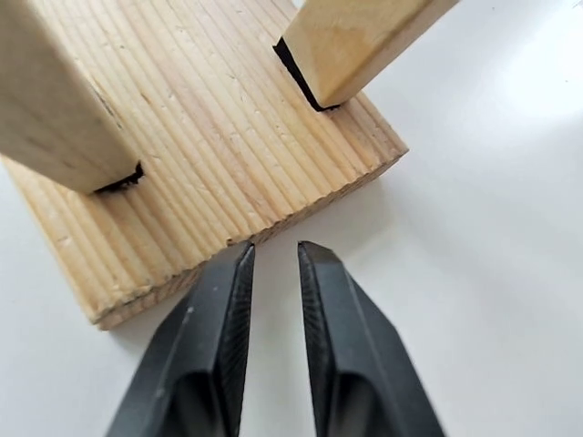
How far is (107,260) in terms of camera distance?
3.55 inches

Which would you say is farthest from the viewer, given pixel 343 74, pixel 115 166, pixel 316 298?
pixel 343 74

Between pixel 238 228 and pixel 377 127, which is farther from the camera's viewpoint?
pixel 377 127

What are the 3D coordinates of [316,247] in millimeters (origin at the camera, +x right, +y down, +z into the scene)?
(10, 4, 88)

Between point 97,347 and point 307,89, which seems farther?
point 307,89

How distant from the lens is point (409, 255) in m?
0.140

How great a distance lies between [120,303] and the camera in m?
0.088

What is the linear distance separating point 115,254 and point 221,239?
3.4 cm

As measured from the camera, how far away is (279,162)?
0.116 metres

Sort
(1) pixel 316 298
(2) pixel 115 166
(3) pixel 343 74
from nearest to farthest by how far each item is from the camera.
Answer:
(1) pixel 316 298
(2) pixel 115 166
(3) pixel 343 74

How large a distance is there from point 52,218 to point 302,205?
0.284 ft

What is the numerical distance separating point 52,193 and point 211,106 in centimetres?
6.6

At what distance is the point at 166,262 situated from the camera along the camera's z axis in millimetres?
94

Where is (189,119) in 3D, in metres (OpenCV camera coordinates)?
(-0.039, -0.046, 0.112)

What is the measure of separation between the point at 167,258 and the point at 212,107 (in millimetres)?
65

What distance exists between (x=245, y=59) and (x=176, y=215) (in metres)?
0.081

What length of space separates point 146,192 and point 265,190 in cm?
4.4

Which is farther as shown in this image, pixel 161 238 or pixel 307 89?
pixel 307 89

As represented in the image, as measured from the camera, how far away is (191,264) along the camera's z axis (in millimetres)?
96

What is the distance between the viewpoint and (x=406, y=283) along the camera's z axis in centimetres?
13.4

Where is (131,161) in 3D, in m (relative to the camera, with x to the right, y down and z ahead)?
(-0.052, -0.024, 0.093)

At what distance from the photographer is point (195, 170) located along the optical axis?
0.349 ft

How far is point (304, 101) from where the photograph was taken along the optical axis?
12.8cm
